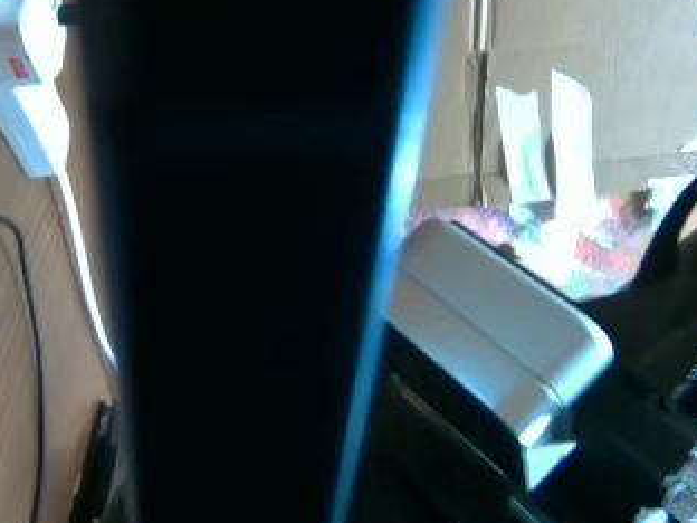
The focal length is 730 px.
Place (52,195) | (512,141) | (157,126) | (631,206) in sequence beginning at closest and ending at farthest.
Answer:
(157,126) < (52,195) < (512,141) < (631,206)

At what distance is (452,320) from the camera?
0.135 meters

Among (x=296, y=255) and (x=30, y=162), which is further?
(x=30, y=162)

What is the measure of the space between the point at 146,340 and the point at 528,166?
3.374 ft

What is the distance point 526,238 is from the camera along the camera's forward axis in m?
1.112

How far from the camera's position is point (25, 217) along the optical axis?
1.573 ft

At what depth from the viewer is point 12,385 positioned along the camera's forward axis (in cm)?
43.9

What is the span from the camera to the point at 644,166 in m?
1.059

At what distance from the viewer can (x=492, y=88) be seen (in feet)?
3.157

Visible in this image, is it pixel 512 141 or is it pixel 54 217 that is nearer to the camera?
pixel 54 217

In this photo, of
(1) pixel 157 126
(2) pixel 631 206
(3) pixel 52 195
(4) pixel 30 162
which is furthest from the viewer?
(2) pixel 631 206

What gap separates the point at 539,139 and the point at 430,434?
889 mm

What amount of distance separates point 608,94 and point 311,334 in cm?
101.6

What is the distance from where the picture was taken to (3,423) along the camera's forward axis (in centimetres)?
42.4

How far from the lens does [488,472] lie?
17.8 centimetres

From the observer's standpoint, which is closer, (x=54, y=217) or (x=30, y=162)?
(x=30, y=162)

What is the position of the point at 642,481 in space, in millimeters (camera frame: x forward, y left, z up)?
(135, -49, -37)

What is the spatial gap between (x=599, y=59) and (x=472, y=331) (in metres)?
0.912

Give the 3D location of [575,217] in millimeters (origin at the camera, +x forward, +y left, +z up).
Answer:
(1098, -317, 65)

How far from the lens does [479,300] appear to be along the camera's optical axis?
136 mm

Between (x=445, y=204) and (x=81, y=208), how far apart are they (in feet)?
1.943

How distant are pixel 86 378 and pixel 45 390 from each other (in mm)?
96

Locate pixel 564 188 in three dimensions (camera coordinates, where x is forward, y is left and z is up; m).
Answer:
(1.066, -0.294, 0.103)
